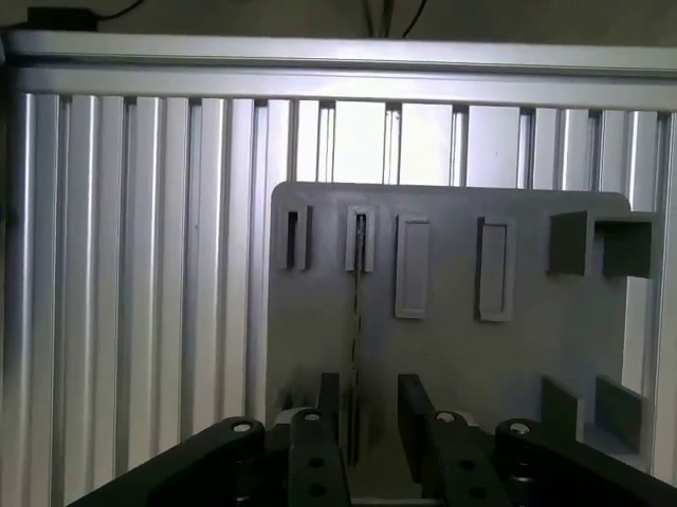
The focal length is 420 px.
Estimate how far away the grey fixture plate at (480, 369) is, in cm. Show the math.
Actual size ≈ 20.7 cm
Edges: (268, 335), (622, 347)
Apparent size = √((622 − 268)² + (347 − 335)²) = 354 px
Distance = focal length × actual size / apparent size = 420 × 20.7 / 354 = 24.6 cm
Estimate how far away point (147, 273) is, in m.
0.253
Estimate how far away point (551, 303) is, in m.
0.239
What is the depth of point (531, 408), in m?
0.240
